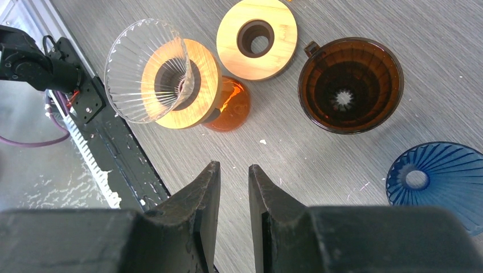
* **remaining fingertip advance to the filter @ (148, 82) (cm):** 14.1
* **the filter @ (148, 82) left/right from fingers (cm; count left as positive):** +9.6
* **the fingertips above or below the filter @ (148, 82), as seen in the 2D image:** below
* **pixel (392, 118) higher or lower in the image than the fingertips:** higher
